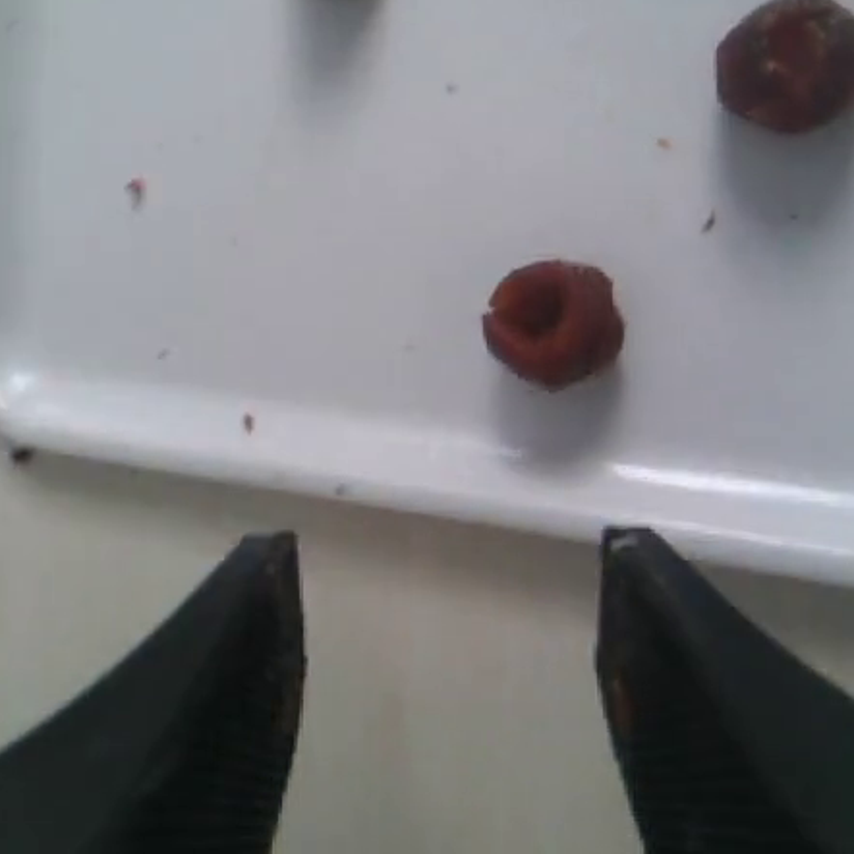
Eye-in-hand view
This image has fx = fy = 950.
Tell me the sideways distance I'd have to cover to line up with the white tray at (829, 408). Roughly 78 millimeters to the right.
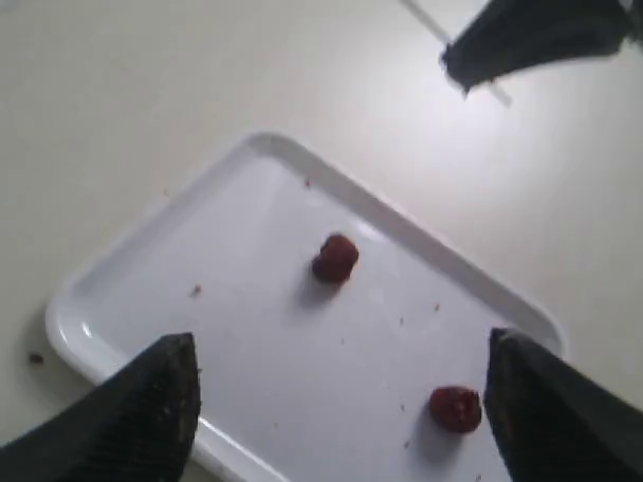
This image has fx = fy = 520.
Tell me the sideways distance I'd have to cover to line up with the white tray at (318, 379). Roughly 11 millimeters to the left.
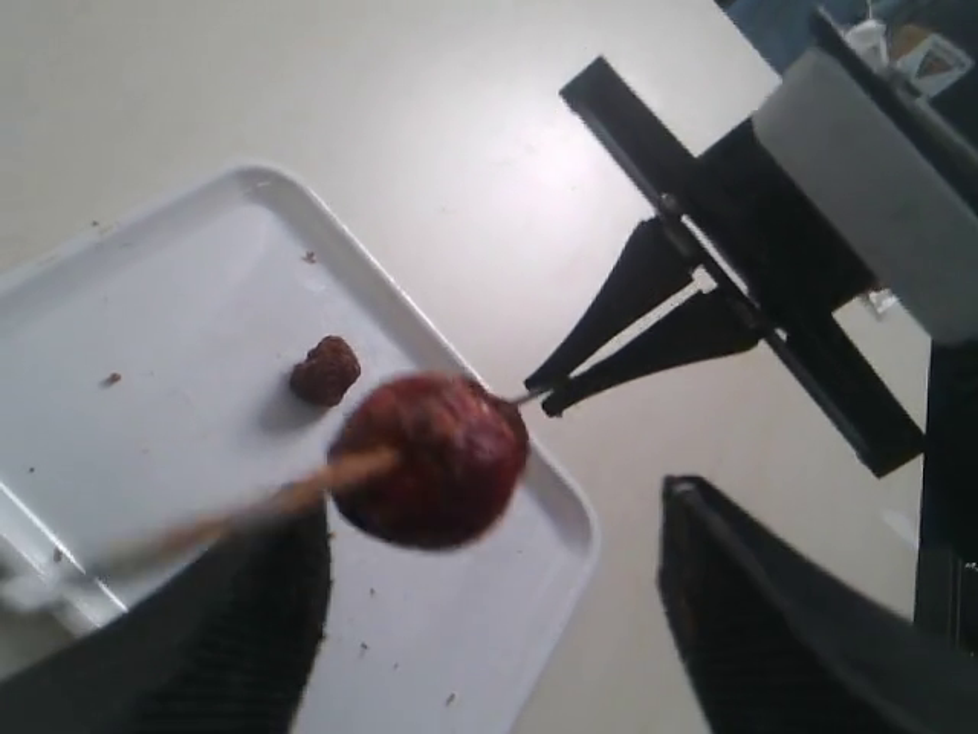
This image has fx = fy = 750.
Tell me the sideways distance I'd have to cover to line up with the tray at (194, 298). Roughly 125 millimeters to the left.
